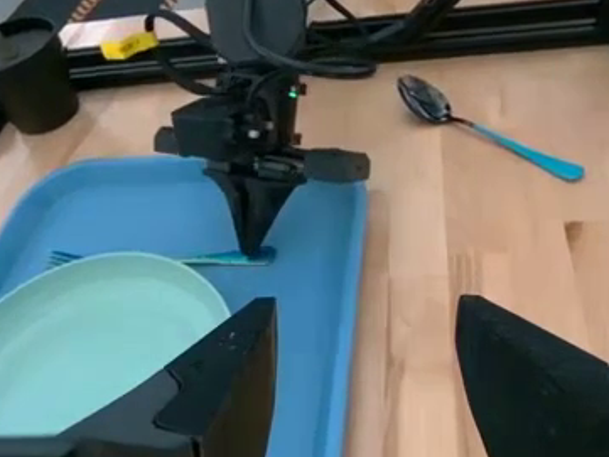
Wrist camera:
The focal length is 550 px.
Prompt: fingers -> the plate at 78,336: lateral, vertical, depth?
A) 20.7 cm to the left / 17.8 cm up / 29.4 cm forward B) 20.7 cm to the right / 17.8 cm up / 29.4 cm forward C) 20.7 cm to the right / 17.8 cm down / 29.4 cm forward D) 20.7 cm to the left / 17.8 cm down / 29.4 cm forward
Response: D) 20.7 cm to the left / 17.8 cm down / 29.4 cm forward

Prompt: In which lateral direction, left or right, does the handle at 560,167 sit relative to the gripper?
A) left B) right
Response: B) right

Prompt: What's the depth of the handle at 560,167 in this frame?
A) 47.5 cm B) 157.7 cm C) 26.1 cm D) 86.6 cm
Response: A) 47.5 cm

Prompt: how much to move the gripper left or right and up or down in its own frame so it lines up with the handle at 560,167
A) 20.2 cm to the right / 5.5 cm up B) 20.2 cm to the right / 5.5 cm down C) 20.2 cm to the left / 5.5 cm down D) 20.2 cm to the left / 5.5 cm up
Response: B) 20.2 cm to the right / 5.5 cm down

